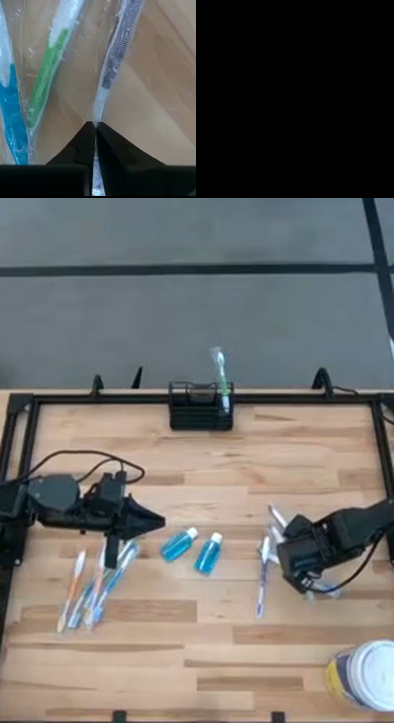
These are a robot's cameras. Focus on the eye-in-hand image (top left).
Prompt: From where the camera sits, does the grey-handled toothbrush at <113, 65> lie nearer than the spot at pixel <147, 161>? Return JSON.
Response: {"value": false}

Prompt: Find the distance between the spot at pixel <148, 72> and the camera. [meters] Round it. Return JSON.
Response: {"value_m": 0.11}

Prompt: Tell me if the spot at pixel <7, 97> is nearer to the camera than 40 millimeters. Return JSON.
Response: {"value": false}

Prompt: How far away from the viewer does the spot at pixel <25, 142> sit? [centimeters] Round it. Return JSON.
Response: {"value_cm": 10}

